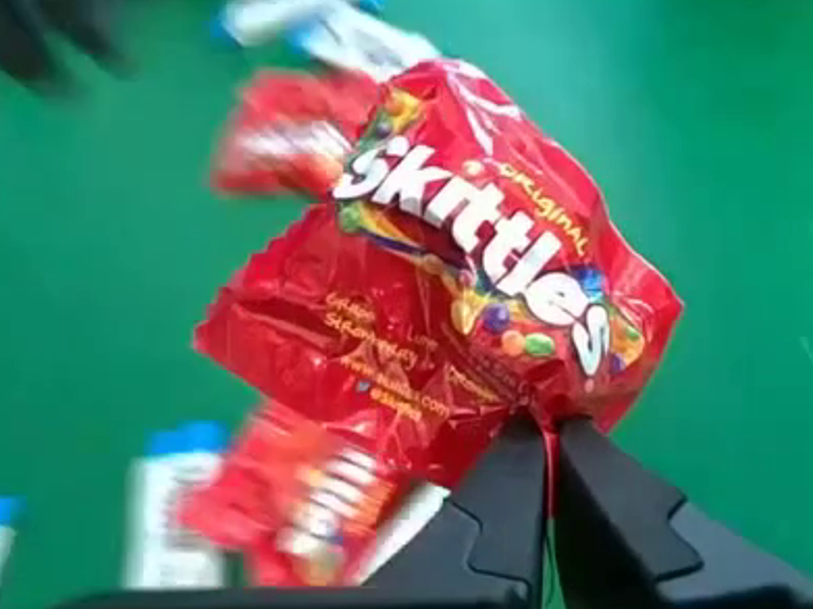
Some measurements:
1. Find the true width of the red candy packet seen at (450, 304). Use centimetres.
About 6.0cm.
